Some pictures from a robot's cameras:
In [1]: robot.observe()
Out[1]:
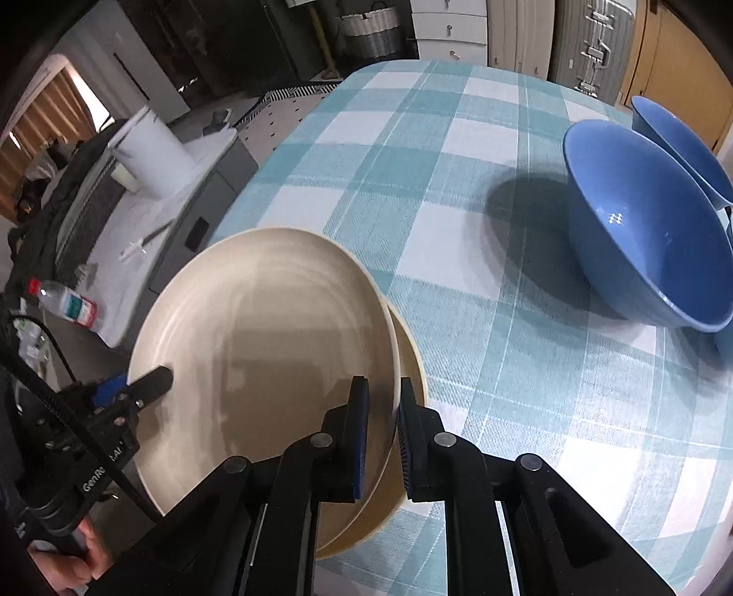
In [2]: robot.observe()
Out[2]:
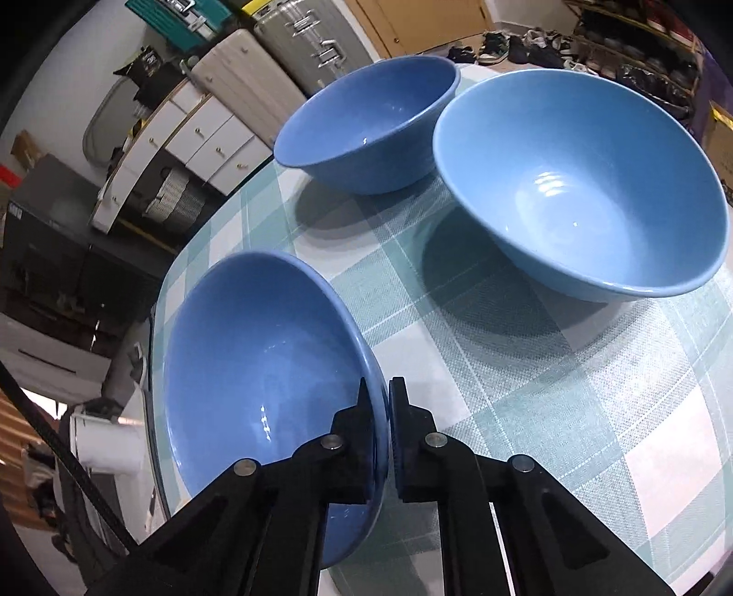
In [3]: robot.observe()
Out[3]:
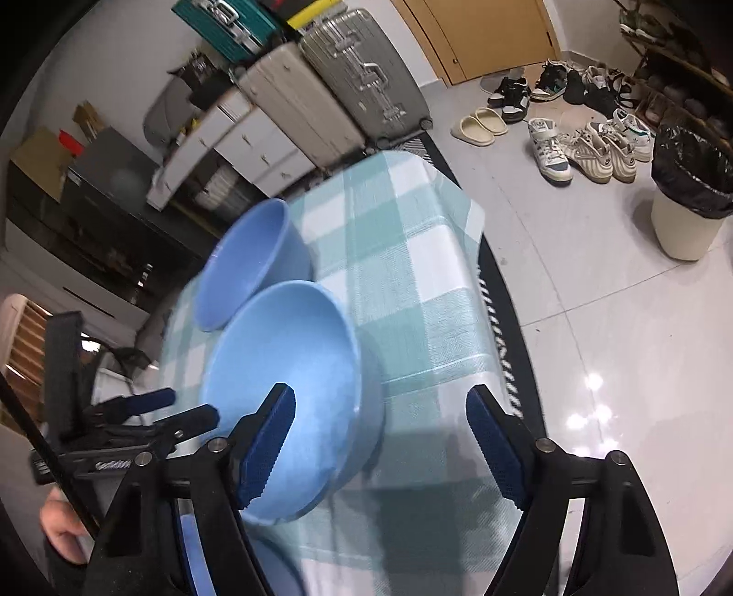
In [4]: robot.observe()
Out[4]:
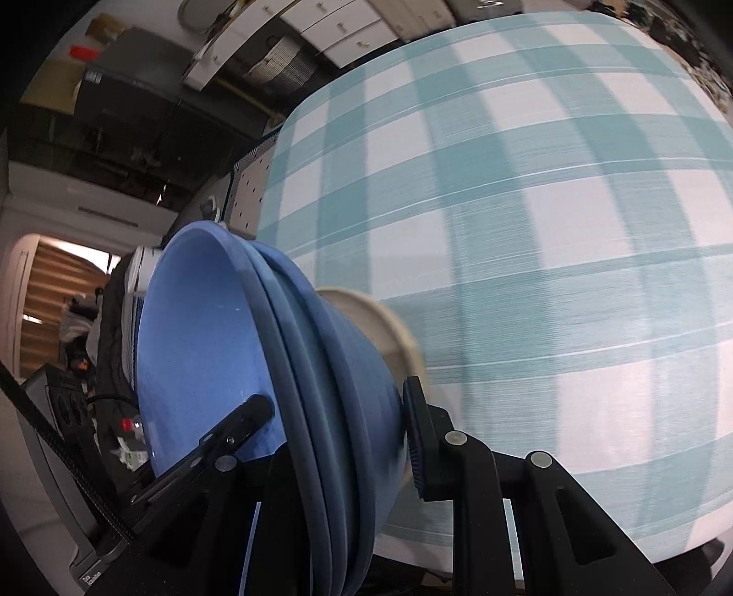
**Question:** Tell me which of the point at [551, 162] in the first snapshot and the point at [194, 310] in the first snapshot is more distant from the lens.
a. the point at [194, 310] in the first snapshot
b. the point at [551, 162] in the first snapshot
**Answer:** b.

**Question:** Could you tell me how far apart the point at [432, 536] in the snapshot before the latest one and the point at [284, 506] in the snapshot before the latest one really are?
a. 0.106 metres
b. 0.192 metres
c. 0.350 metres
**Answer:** a.

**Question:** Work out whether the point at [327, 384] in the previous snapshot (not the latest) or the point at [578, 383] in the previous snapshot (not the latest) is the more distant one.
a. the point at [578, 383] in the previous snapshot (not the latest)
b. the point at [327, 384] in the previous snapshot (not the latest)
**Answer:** a.

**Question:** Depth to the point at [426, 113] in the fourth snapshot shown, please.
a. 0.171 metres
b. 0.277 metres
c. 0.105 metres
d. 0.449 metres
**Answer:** b.

